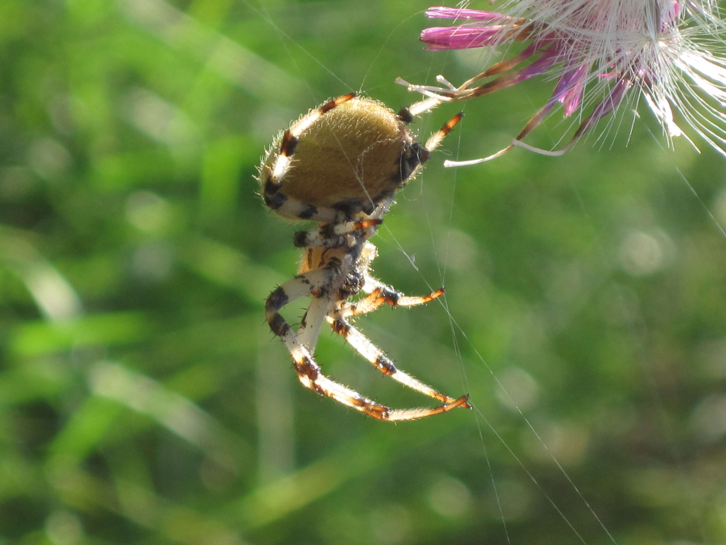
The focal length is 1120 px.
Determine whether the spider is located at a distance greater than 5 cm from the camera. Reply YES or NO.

YES

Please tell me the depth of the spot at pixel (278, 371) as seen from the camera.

About 14.0 cm

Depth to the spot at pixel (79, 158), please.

About 14.5 cm

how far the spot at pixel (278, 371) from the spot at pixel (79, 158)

About 3.8 cm

